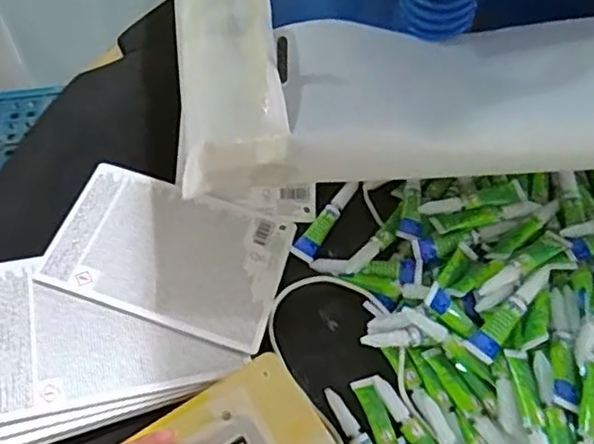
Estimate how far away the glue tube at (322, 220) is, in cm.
50.1
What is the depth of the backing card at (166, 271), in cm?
47.8
